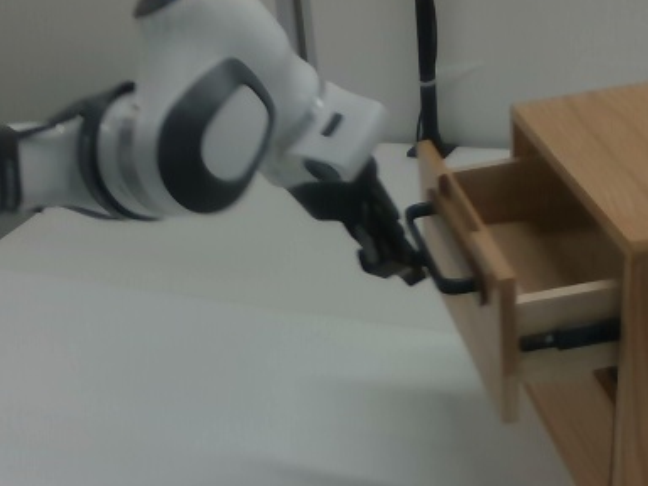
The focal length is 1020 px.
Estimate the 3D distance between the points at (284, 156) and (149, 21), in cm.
14.6
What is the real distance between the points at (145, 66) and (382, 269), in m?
0.277
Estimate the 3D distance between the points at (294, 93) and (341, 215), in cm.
12.1
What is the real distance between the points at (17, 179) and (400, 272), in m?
0.362
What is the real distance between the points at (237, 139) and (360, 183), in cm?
15.5
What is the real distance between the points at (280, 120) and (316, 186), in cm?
7.4
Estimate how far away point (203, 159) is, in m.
0.717
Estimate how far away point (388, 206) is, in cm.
92.7
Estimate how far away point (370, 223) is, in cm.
87.4
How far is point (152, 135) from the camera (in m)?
0.716
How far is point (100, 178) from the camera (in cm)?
77.0
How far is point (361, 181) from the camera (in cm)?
85.4
